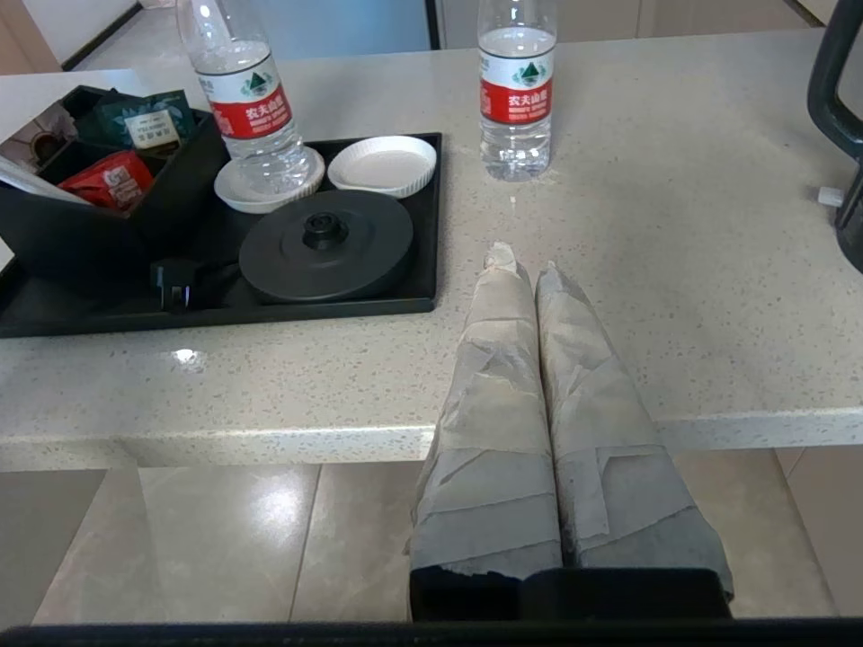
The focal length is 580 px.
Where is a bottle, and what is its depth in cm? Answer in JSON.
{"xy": [510, 86], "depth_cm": 45.8}
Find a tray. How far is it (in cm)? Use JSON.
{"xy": [26, 306], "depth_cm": 43.3}
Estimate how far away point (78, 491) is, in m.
1.183
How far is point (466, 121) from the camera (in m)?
0.583
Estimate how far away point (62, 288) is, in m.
0.442
